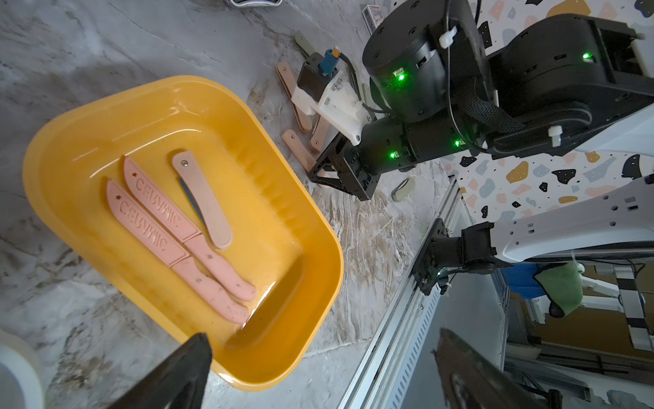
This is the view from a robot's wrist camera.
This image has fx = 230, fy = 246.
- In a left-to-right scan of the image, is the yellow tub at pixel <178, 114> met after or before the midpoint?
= before
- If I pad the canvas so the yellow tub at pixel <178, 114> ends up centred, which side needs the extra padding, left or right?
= left
